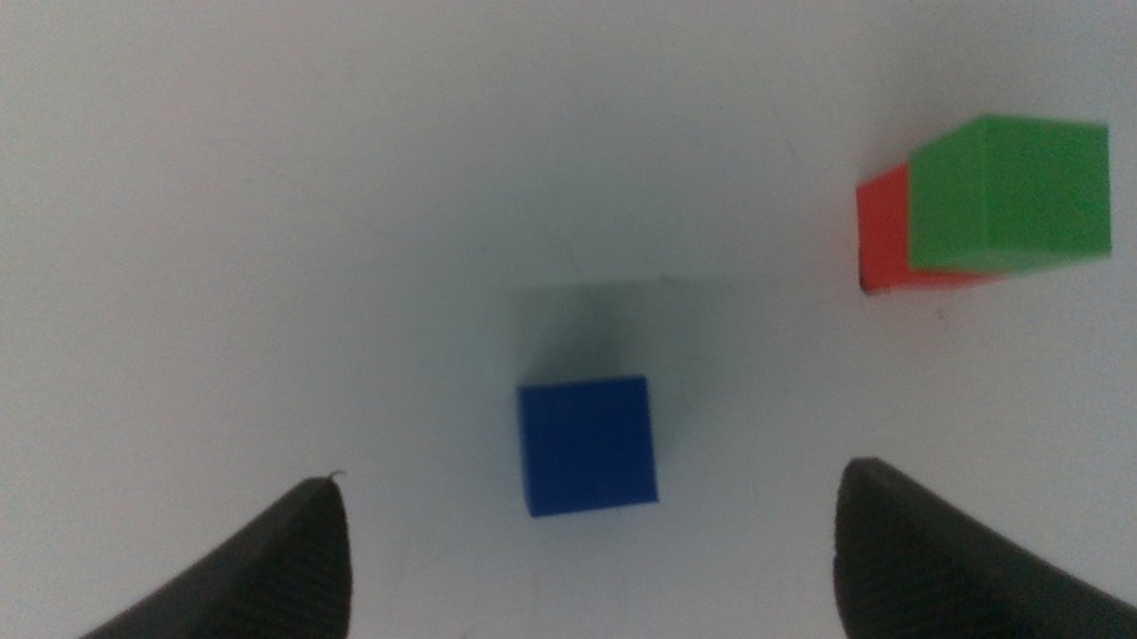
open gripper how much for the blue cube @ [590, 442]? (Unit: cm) 4.8 centimetres
